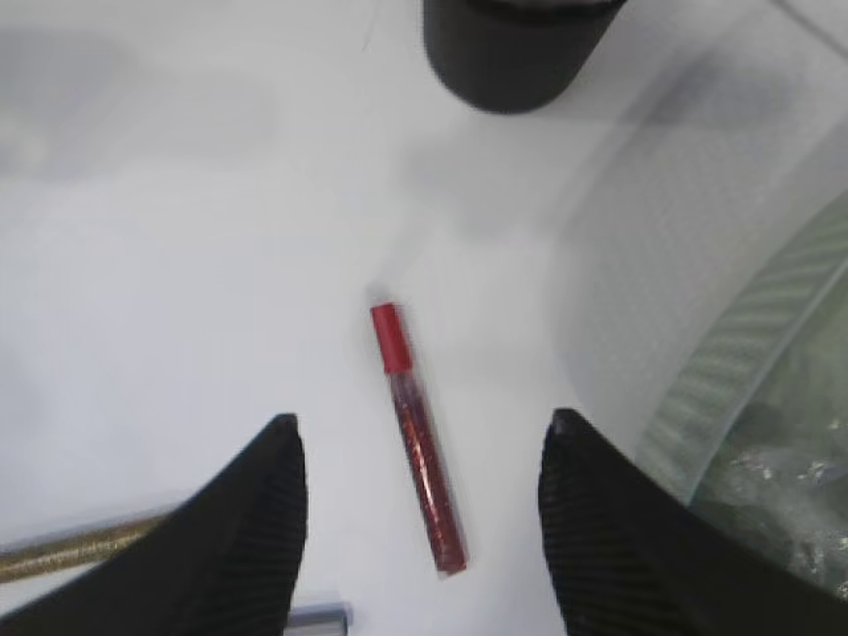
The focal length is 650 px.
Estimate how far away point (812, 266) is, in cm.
23.3
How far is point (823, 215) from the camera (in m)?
0.30
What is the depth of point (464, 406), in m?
0.31
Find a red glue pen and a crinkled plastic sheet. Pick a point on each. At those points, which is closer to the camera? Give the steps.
Red glue pen: at (418, 439), depth ≈ 30.0 cm
Crinkled plastic sheet: at (782, 492), depth ≈ 27.1 cm
Comparison: 27.1 < 30.0
Closer: crinkled plastic sheet
